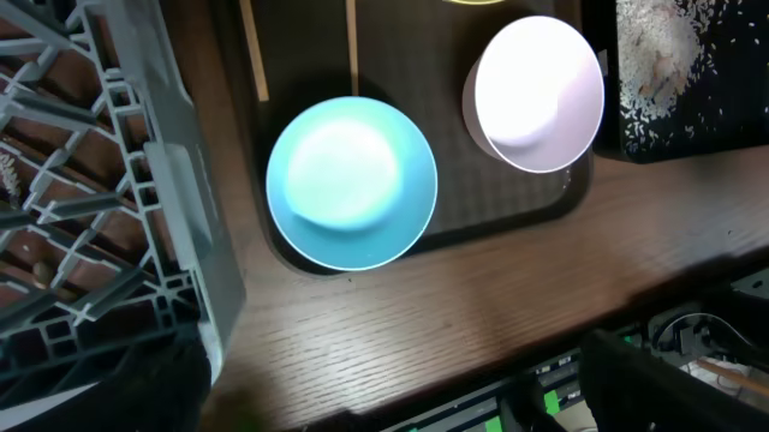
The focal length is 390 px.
breadth of the blue bowl (meters) = 0.119
